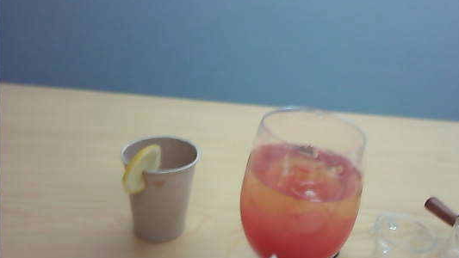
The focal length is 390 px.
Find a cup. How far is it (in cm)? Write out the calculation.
Location: (158, 207)
Opposite edges: (160, 136), (160, 242)
Span in pixels = 242 − 136 = 106 px
Physical span ≈ 11.3 cm
Distance from the camera = focal length × physical span / span in pixels = 390 × 11.3 / 106 = 41.6 cm
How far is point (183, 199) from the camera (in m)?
0.41
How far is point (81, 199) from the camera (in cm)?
45.9
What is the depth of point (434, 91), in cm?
215.3
